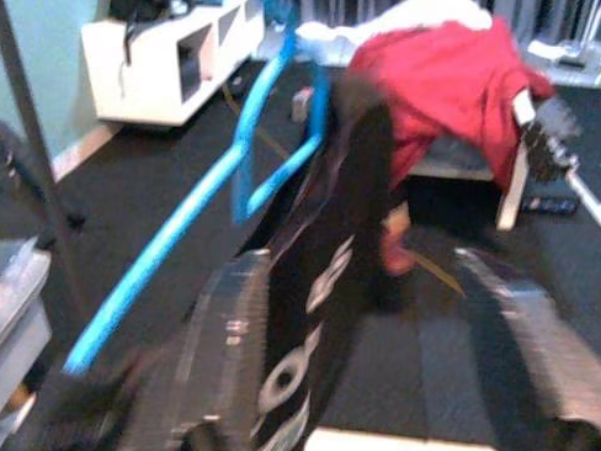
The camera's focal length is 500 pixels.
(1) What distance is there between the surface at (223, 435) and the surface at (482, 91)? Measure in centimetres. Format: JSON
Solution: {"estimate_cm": 133.9}
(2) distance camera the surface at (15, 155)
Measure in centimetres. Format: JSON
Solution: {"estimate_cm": 129.6}
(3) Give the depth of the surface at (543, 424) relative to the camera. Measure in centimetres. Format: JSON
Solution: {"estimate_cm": 7.0}
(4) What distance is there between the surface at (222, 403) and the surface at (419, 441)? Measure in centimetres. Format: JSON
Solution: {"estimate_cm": 99.9}
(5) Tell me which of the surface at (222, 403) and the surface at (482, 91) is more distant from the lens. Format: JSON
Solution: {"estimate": "surface at (482, 91)"}
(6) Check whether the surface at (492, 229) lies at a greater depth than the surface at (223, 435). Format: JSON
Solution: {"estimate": true}
